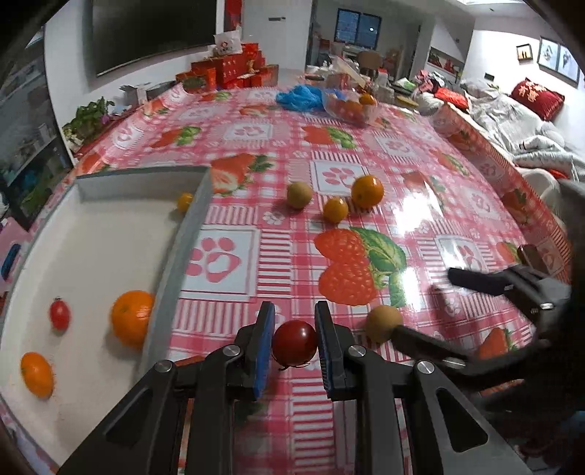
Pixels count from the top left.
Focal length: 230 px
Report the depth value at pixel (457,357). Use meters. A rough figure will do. 0.08 meters.
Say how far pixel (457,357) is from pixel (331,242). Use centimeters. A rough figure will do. 14 centimeters.
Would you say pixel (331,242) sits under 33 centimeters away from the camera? Yes.
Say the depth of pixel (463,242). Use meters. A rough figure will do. 0.21 meters.
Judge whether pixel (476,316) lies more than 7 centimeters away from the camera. Yes.
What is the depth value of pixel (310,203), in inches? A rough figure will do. 9 inches.
